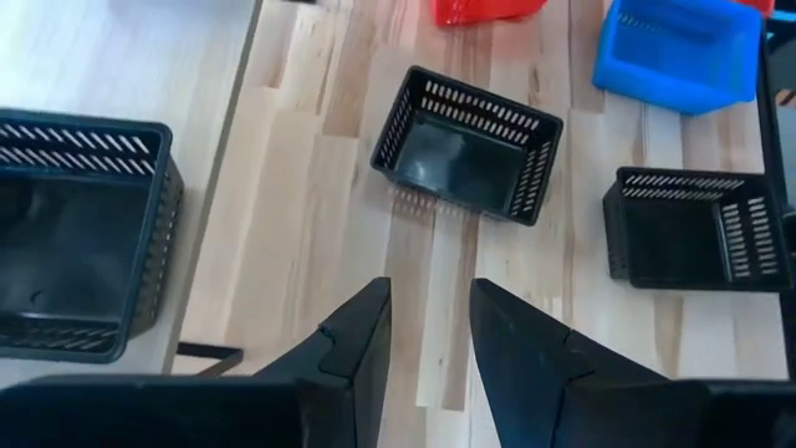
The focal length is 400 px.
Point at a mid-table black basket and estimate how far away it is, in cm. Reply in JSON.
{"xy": [467, 142], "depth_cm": 42.7}
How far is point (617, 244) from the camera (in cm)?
38.7
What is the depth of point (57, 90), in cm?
25.1
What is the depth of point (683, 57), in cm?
46.8
